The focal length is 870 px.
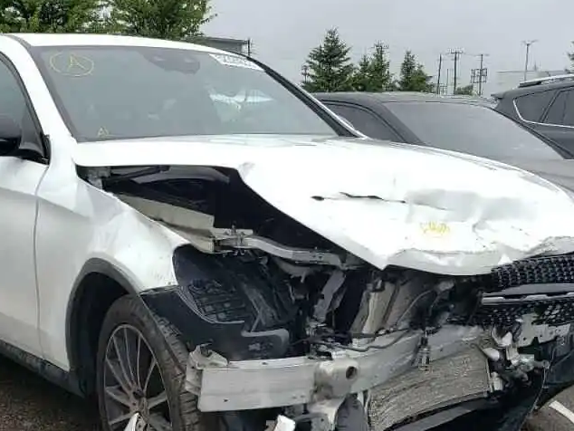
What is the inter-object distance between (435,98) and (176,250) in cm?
431

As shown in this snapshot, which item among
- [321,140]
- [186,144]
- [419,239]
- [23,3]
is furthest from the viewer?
[23,3]

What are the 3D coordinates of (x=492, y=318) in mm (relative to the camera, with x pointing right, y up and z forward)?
(663, -334, 2830)

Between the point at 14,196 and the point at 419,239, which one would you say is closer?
the point at 419,239

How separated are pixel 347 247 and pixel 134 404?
3.57 feet

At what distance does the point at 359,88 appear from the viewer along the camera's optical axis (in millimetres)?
41485

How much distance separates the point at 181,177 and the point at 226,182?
17 cm

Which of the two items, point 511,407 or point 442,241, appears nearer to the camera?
point 442,241

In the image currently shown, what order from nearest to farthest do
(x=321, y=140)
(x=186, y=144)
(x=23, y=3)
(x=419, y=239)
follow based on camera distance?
1. (x=419, y=239)
2. (x=186, y=144)
3. (x=321, y=140)
4. (x=23, y=3)

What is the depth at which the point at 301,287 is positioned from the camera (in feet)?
9.16

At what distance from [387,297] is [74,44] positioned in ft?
6.88

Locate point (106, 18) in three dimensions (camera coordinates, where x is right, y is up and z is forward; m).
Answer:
(-5.88, 6.35, 29.03)

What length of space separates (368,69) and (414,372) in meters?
42.1

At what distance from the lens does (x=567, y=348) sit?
3.27m

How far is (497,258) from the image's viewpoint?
107 inches

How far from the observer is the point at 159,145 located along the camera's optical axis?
10.4 ft

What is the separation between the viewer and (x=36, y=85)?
3.66 metres

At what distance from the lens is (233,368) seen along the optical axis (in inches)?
99.7

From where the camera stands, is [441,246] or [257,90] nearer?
[441,246]

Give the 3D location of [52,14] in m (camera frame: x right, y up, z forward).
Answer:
(-6.85, 5.83, 26.02)

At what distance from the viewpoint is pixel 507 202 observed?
2962 mm

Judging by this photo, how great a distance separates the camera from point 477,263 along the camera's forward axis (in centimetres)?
264

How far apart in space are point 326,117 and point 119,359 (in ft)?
6.01
